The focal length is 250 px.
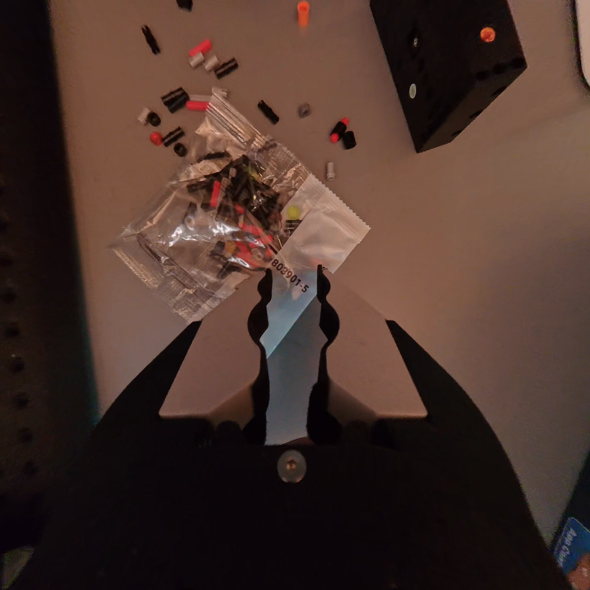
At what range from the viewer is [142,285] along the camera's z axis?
0.172 metres

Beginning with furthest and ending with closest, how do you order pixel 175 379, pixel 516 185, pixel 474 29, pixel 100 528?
pixel 516 185, pixel 474 29, pixel 175 379, pixel 100 528

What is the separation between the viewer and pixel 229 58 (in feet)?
0.551

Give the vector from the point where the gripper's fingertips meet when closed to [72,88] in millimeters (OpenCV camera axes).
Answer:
(-153, -126, 17)

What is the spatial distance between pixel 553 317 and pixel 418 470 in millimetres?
192

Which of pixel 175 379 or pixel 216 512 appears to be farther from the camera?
pixel 175 379

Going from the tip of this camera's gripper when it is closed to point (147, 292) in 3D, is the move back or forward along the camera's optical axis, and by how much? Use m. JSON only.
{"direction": "forward", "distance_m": 0.020}

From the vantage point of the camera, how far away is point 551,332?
0.550 ft

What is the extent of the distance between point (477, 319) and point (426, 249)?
2.34 inches

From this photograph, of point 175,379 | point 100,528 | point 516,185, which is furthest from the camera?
point 516,185

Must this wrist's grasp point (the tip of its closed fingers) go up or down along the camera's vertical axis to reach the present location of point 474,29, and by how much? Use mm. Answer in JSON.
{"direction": "up", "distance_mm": 104}

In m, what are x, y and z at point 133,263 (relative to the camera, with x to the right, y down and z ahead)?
(-0.111, -0.022, 0.169)

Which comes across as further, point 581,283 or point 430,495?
point 581,283

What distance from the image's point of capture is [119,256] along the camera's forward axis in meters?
0.169

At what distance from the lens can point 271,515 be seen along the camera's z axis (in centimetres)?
4.3

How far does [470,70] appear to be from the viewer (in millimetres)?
112

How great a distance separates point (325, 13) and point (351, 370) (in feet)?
0.756

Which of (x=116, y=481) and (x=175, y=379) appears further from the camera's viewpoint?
(x=175, y=379)

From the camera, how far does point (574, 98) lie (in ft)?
0.538

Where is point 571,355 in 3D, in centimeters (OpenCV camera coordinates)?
(18.7, 4.1, 16.8)

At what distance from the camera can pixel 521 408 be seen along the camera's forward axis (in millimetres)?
169

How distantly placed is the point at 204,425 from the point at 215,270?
0.386ft

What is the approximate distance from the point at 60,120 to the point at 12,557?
0.933ft

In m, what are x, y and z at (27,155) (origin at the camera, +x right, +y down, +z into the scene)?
(-0.167, -0.087, 0.154)

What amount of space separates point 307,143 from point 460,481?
0.609 ft

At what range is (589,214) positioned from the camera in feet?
0.543

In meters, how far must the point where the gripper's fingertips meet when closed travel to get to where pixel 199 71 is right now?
0.153
